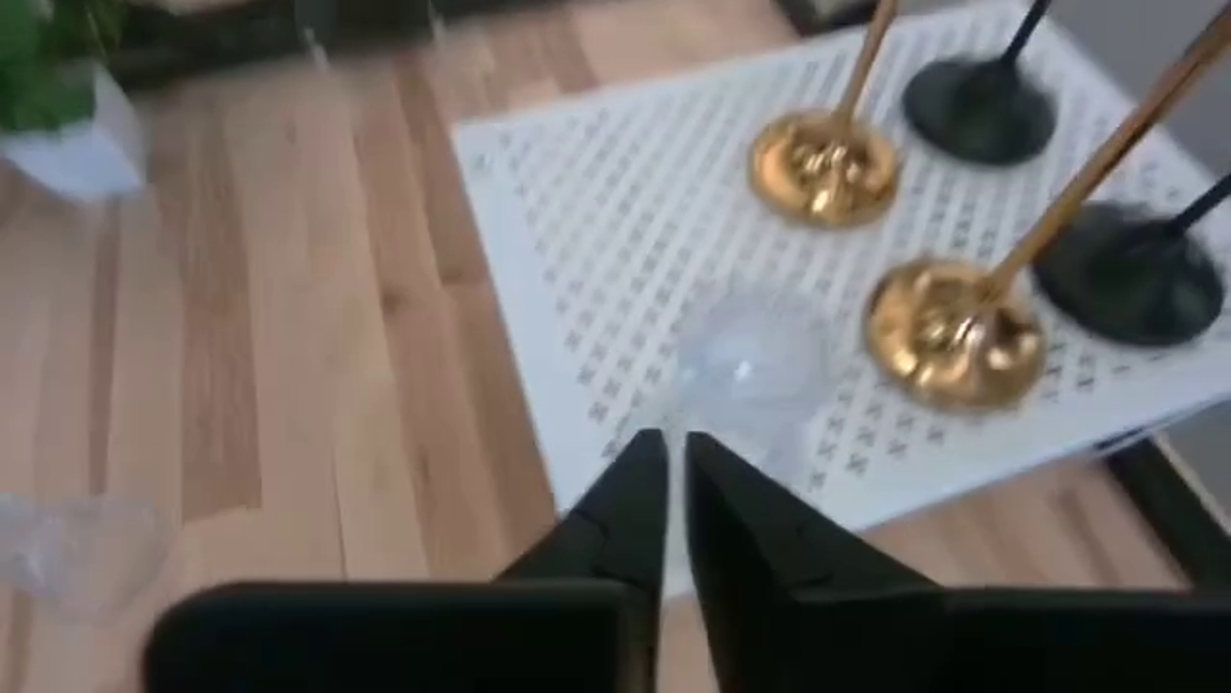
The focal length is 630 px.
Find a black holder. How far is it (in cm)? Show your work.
Location: (976, 106)
Edges: (978, 60), (1034, 154)
Span in the image = sqrt((1034 - 978)^2 + (154 - 60)^2) = 109 px
Real span: about 5.1 cm
Depth = focal length * real span / span in the image = 630 * 5.1 / 109 = 29.5 cm
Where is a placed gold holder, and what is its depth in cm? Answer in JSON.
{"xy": [822, 166], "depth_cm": 26.5}
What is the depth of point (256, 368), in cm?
41.3
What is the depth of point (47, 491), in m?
0.38
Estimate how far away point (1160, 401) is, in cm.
23.1
